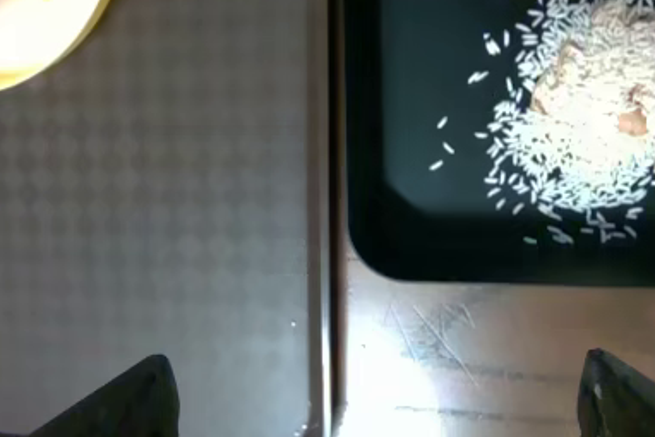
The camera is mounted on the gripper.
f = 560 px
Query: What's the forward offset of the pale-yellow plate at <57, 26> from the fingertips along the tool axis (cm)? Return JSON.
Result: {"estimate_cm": 22.6}
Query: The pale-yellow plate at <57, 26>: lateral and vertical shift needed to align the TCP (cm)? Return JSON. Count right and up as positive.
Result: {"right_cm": -16.3, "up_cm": 3.3}
